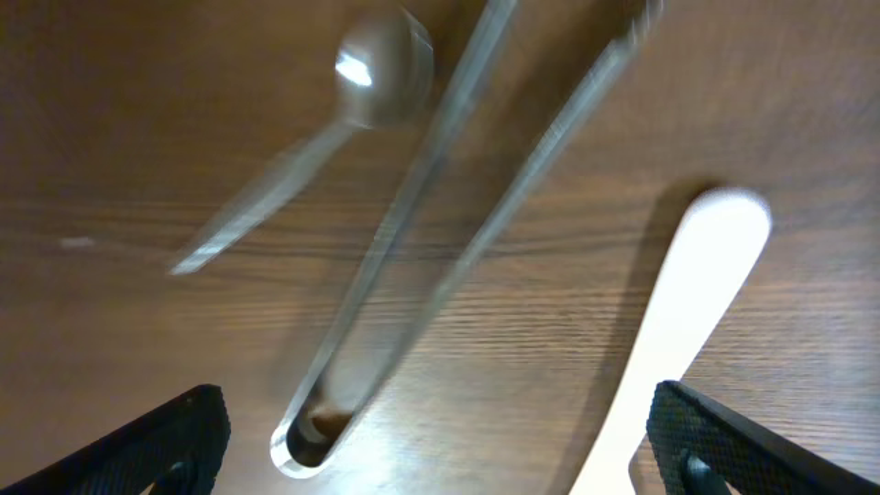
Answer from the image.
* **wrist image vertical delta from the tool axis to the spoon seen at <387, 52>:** Up 66 mm
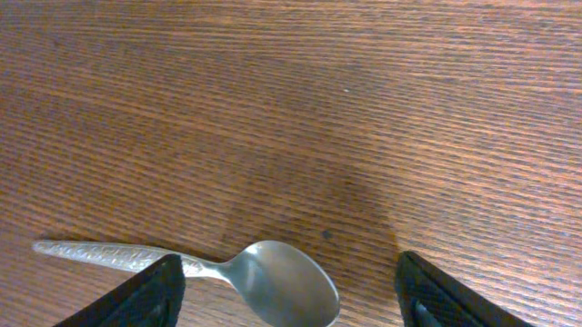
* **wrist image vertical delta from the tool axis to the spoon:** Down 11 mm
